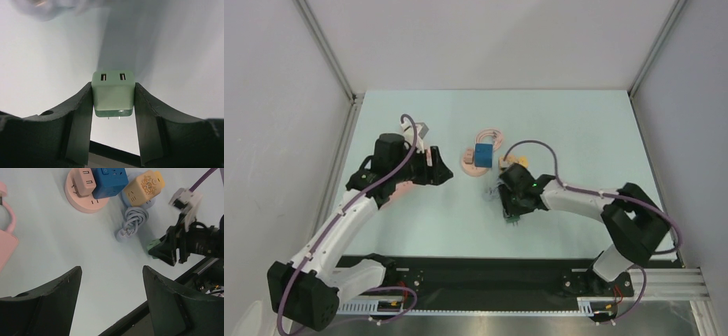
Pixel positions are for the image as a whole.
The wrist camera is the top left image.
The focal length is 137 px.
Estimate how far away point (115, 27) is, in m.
0.126
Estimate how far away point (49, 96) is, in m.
0.191
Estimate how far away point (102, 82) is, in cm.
12.3
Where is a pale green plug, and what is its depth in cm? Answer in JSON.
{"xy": [113, 91], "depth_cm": 12.5}
